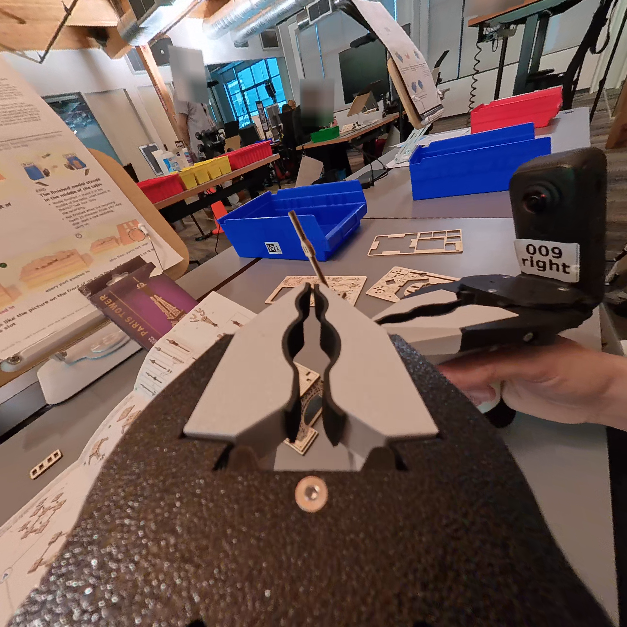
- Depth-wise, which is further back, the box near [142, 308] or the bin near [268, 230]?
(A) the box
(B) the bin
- B
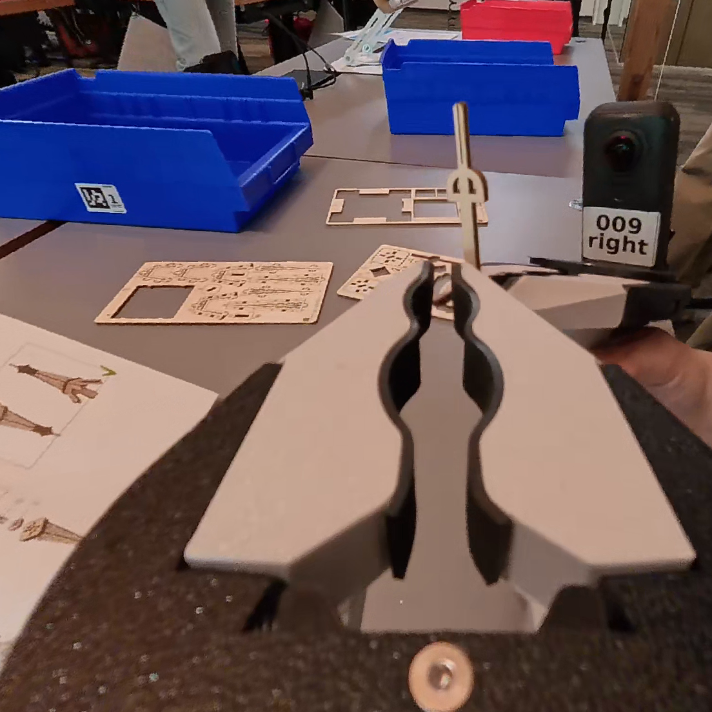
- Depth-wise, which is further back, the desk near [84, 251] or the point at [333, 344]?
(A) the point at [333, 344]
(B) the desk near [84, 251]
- B
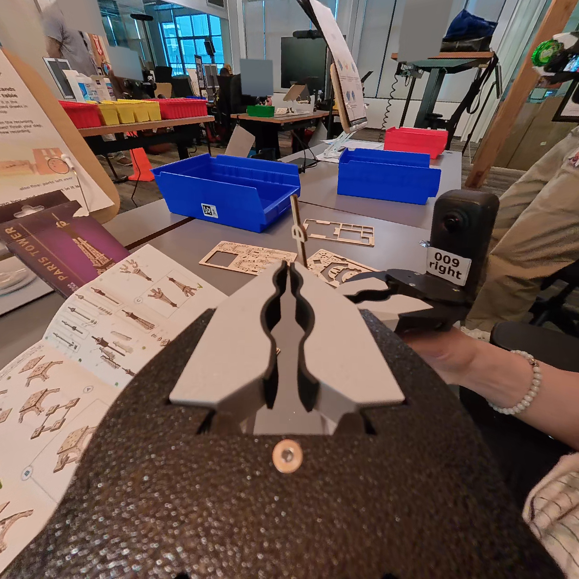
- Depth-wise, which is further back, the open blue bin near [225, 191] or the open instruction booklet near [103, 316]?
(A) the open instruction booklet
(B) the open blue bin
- B
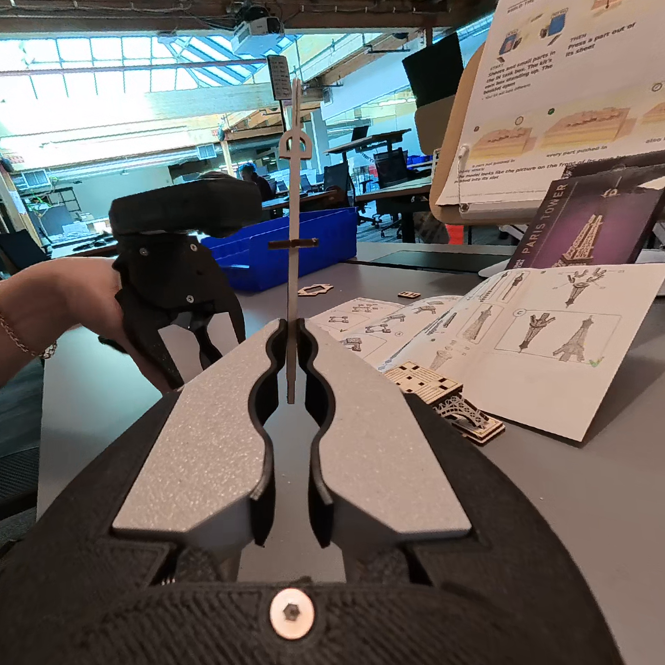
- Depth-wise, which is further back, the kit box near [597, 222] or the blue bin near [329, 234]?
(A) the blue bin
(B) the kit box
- A
